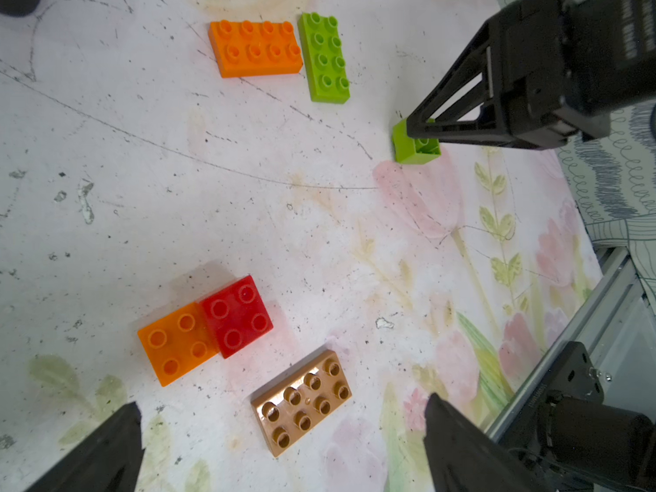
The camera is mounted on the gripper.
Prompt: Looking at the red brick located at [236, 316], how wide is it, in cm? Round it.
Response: 3cm

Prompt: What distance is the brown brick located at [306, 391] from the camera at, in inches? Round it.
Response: 8in

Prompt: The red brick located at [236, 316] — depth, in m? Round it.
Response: 0.16m

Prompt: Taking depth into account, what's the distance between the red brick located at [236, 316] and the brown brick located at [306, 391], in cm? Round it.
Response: 7cm

